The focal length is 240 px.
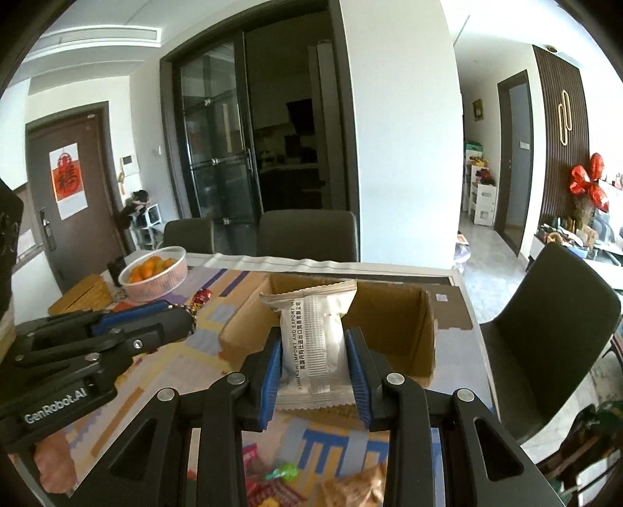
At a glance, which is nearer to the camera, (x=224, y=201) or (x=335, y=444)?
(x=335, y=444)

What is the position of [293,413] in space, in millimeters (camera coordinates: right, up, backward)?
(-31, -204, -294)

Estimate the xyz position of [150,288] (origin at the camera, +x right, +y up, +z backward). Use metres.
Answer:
(-0.478, -0.057, -0.578)

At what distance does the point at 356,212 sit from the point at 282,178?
7.816 feet

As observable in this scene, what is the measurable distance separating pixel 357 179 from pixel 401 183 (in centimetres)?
25.1

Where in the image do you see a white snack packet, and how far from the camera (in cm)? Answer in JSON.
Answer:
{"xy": [313, 339], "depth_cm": 10.0}

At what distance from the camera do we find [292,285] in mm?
355

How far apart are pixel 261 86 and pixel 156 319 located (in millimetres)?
3997

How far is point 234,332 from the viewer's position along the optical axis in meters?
0.28

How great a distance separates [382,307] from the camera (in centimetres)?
32.4

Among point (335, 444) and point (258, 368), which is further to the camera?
point (335, 444)

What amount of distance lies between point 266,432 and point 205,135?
6.474 ft

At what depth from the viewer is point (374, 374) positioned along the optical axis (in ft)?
0.25

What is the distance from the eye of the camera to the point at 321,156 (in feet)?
5.00

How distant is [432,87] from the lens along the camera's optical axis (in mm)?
876

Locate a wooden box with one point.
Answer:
(81, 298)

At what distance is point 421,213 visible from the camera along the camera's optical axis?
4.112ft

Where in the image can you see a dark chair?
(545, 332)

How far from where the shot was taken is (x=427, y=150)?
106.6 cm

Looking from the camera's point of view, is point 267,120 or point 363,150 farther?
point 267,120
